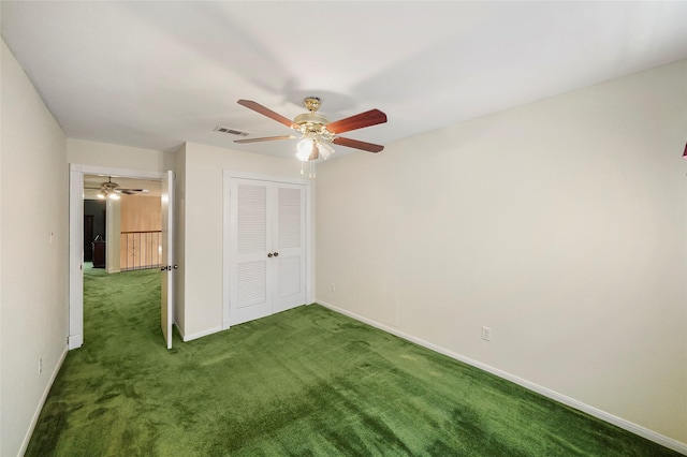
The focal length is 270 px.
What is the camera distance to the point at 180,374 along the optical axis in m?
2.56

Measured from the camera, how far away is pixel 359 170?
3.87 metres

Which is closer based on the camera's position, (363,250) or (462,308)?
(462,308)

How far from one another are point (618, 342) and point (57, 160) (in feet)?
16.8

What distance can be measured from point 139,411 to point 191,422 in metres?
0.47

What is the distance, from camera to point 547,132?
224cm

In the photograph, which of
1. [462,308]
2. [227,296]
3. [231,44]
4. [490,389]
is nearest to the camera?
[231,44]

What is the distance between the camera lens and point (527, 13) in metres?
1.33

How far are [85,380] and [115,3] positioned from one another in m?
3.03

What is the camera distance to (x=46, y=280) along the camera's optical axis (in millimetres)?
2244

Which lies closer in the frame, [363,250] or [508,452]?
[508,452]

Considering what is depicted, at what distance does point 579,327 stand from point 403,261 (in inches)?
67.2

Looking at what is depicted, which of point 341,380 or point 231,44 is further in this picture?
point 341,380

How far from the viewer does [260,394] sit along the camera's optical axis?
2293mm

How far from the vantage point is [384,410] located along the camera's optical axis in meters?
2.10

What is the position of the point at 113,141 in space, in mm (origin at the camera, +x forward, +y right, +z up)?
(3262, -2786, 1058)

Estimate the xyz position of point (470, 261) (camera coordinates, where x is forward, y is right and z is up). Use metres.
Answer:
(2.74, 1.29, -0.33)

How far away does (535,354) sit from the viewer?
7.64ft

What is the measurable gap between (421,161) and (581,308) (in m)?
1.97

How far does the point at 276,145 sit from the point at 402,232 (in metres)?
1.97

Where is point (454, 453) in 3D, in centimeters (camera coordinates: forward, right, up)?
(172, 71, -144)

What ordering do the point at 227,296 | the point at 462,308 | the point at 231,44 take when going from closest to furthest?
the point at 231,44 < the point at 462,308 < the point at 227,296

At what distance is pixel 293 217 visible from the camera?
4430 millimetres
